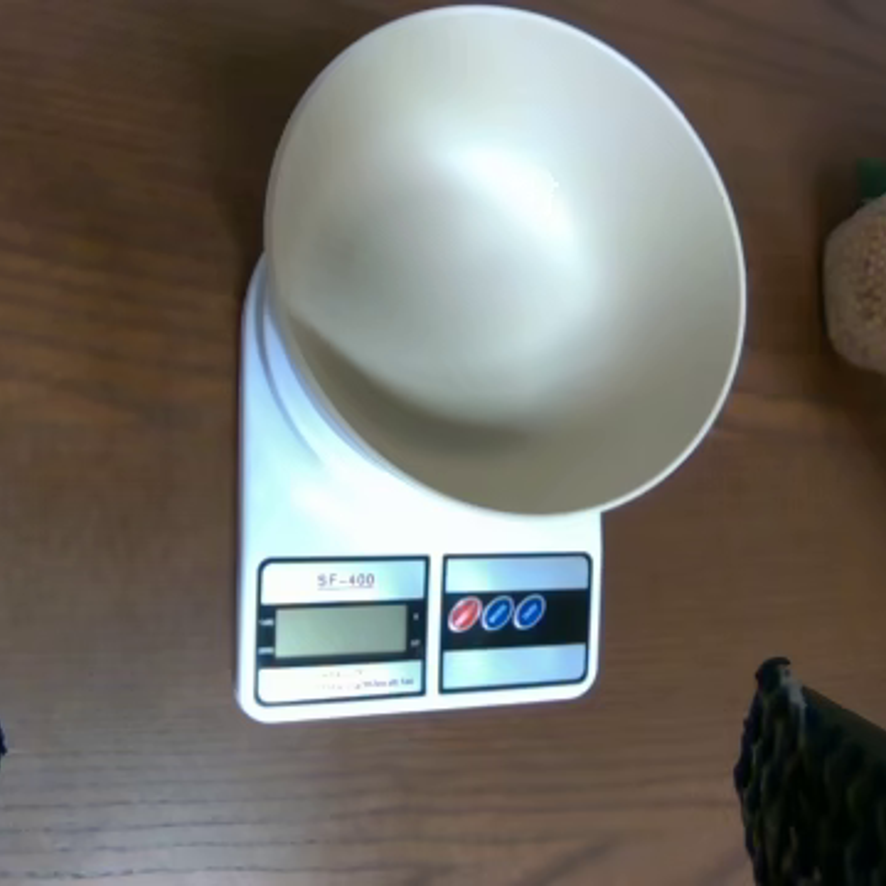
Prompt: Horizontally, does moving the gripper right lead toward the display?
Response: no

Prompt: To line up sideways with the scale near (414, 594), should the gripper move to the left or to the right?
Response: right

Prompt: moving the gripper 30 centimetres forward: do the fingertips end up past the display?
Response: yes

